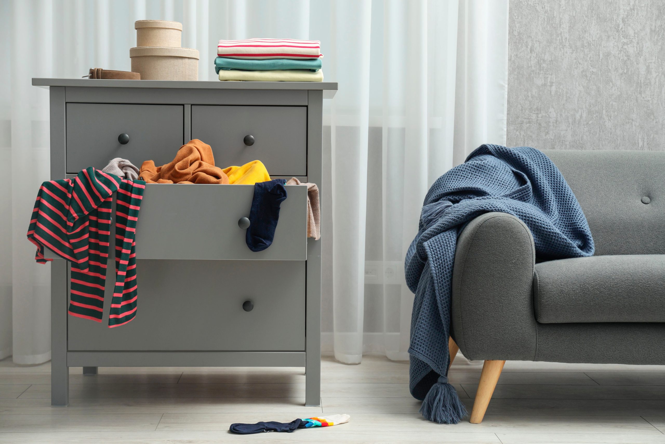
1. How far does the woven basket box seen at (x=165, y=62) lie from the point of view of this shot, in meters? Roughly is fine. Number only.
2.4
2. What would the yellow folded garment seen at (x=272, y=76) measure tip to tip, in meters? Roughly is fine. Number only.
0.3
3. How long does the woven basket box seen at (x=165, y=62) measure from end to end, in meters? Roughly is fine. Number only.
0.2
